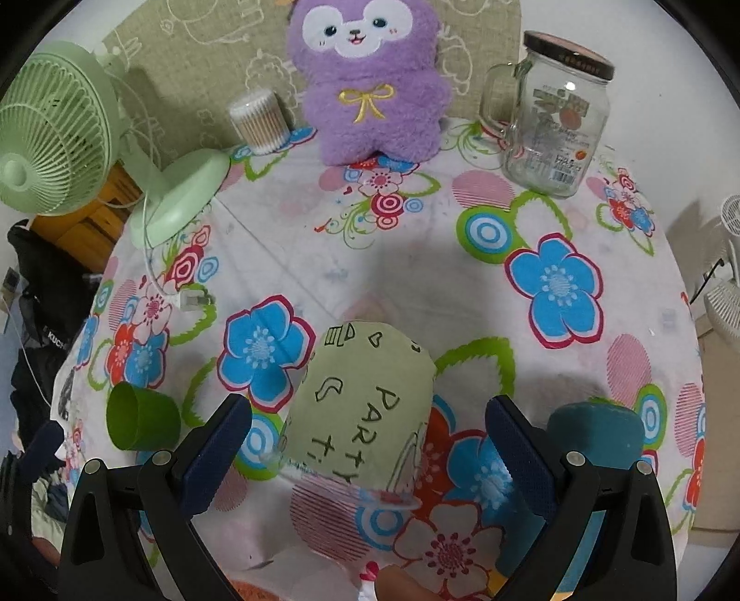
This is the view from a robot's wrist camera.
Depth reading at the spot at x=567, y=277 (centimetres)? I'd estimate 17 centimeters.
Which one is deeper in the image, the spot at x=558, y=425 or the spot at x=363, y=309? I'd go with the spot at x=363, y=309.
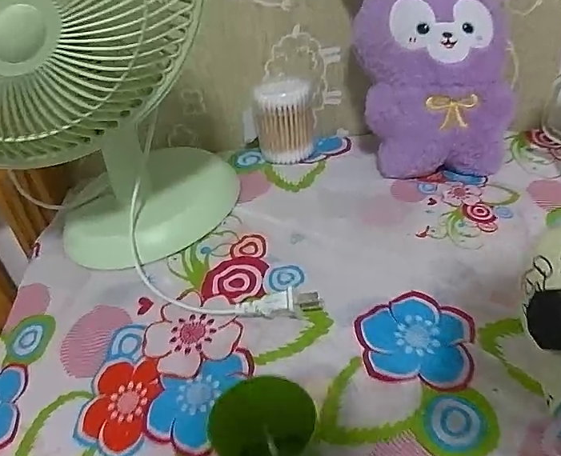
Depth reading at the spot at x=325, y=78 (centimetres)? I'd estimate 49 centimeters.
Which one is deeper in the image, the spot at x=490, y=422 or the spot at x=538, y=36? I'd go with the spot at x=538, y=36.
